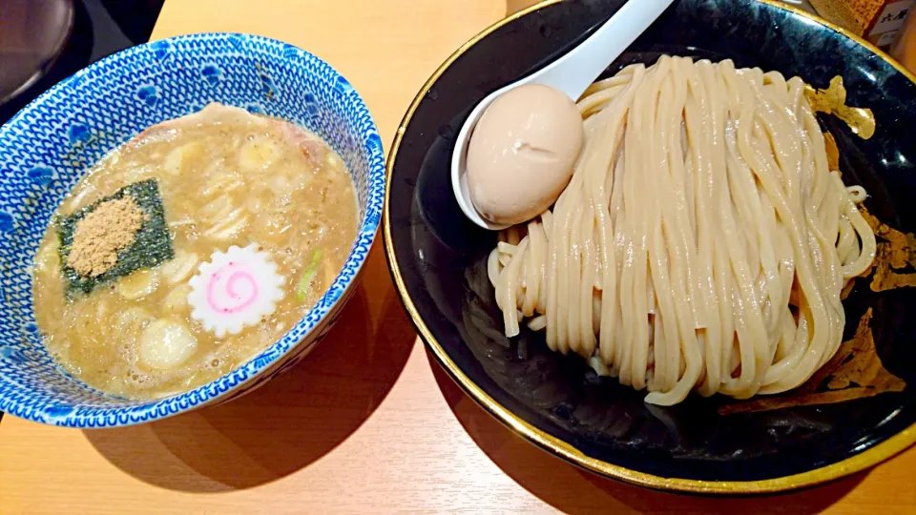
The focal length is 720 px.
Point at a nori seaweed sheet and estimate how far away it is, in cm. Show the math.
Position in the image: (130, 256)
Endpoints: (63, 275), (164, 211)
Size in pixels = sqrt((164 - 63)^2 + (275 - 211)^2) = 120 px
Physical size ≈ 4.6 cm
Distance = focal length * physical size / size in pixels = 720 * 4.6 / 120 = 27.6 cm
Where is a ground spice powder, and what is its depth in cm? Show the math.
Position in the image: (104, 236)
Endpoints: (75, 270), (134, 201)
Size in pixels = sqrt((134 - 75)^2 + (270 - 201)^2) = 91 px
Physical size ≈ 3.5 cm
Distance = focal length * physical size / size in pixels = 720 * 3.5 / 91 = 27.7 cm
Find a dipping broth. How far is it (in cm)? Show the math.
Position in the image: (196, 247)
Endpoints: (47, 347), (336, 155)
Size in pixels = sqrt((336 - 47)^2 + (347 - 155)^2) = 347 px
Physical size ≈ 13.2 cm
Distance = focal length * physical size / size in pixels = 720 * 13.2 / 347 = 27.4 cm
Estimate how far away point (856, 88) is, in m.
0.281
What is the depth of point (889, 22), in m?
0.326
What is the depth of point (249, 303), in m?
0.260
